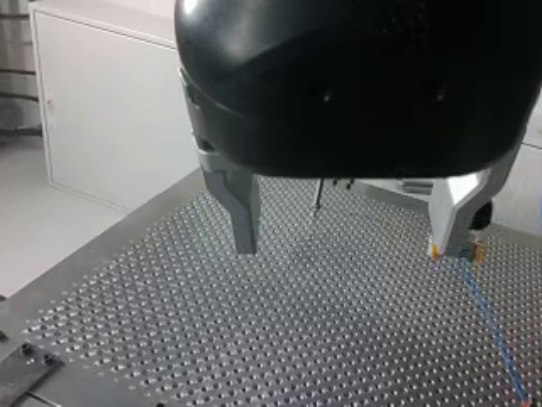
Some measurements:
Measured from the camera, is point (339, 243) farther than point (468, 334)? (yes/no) Yes.
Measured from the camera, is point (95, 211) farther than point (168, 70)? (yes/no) Yes.
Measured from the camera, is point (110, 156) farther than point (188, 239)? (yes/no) Yes.
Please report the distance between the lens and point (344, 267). 815 millimetres.
